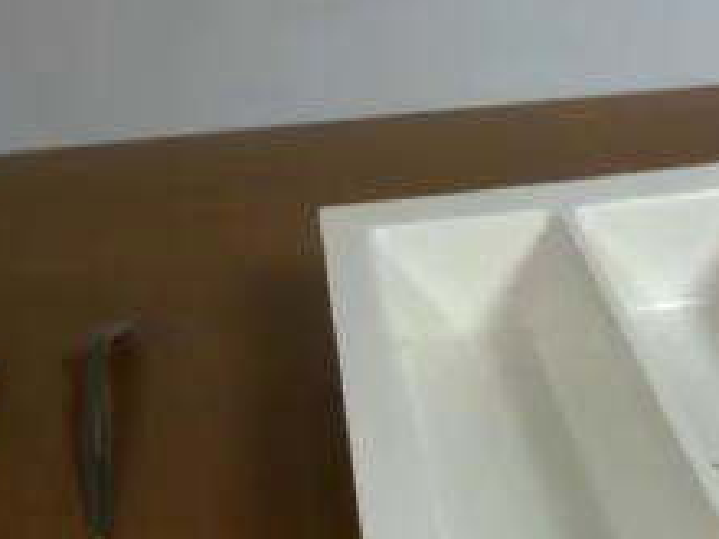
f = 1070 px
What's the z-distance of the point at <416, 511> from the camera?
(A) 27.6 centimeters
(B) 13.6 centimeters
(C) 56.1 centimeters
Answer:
A
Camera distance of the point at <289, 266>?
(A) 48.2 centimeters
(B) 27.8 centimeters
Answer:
A
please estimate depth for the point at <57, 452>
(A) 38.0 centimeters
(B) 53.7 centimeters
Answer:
A
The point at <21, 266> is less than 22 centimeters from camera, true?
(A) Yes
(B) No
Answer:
B
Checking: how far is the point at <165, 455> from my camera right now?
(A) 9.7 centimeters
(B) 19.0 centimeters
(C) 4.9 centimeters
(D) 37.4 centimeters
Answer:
D
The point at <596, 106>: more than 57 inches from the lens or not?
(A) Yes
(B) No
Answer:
B
